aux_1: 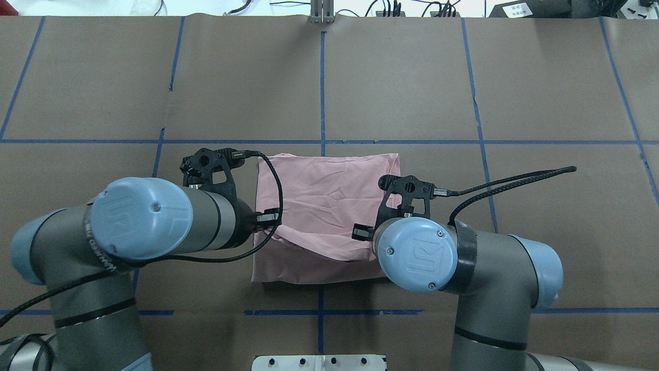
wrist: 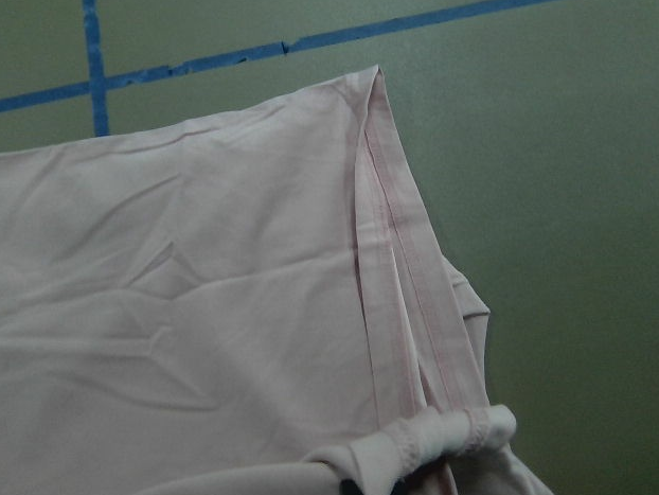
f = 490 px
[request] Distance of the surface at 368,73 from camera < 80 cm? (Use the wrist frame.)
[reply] Yes.
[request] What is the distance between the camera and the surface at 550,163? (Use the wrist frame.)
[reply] Roughly 29.9 cm.
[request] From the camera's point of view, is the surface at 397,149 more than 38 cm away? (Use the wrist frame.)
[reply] No.
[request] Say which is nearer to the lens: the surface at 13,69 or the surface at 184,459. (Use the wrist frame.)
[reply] The surface at 184,459.
